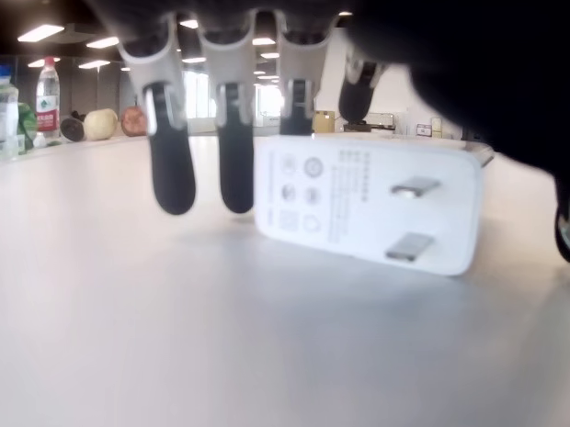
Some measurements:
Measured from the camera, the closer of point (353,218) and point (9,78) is point (353,218).
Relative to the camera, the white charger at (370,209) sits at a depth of 99 mm.
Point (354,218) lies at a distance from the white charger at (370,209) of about 5 mm.
